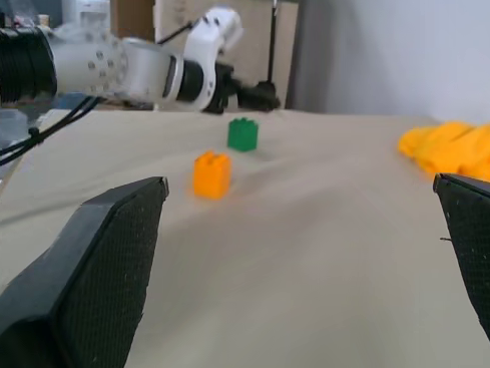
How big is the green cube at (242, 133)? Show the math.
Physical size ~ 4.4 cm
Edge pixels: (241, 150), (244, 118)
Size in pixels = sqrt((244 - 241)**2 + (150 - 118)**2) = 32 px
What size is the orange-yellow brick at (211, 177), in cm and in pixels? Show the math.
Physical size ~ 4.7 cm
Edge pixels: (208, 198), (215, 153)
Size in pixels = sqrt((215 - 208)**2 + (198 - 153)**2) = 46 px
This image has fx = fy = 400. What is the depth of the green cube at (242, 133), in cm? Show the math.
Depth = focal length * physical size / size in pixels = 400 * 4.4 / 32 = 55.0 cm
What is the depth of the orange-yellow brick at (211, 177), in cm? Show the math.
Depth = focal length * physical size / size in pixels = 400 * 4.7 / 46 = 40.9 cm
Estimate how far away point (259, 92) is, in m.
0.504
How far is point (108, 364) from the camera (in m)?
0.068
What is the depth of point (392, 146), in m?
0.670
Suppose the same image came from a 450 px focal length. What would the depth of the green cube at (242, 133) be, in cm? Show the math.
Depth = focal length * physical size / size in pixels = 450 * 4.4 / 32 = 61.9 cm
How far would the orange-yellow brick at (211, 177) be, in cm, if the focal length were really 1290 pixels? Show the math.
Depth = focal length * physical size / size in pixels = 1290 * 4.7 / 46 = 131.8 cm
